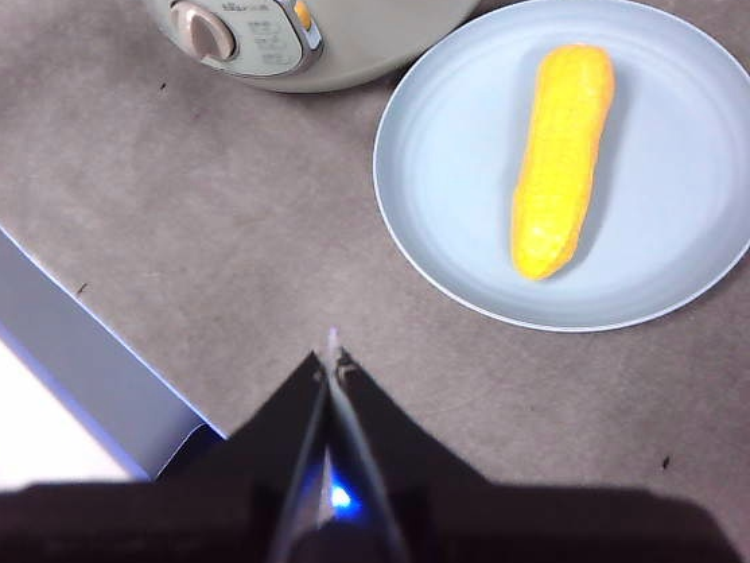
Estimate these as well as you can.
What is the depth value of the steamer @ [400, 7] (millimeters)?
~331 millimeters
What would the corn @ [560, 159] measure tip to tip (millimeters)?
~129 millimeters
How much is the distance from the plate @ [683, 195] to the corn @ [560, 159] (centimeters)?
~6.9 centimeters
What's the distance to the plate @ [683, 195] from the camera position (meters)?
~0.319 meters
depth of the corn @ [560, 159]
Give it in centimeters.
~31.2 centimeters
